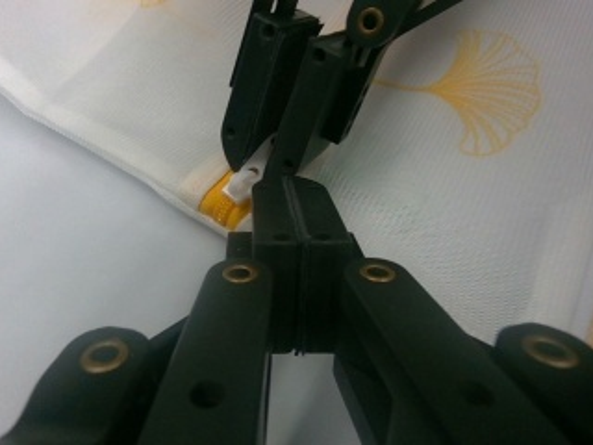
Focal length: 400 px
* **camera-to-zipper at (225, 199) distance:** 11 cm
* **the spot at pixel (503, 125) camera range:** 14 cm
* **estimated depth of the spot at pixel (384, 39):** 8 cm
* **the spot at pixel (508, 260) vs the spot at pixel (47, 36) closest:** the spot at pixel (508, 260)
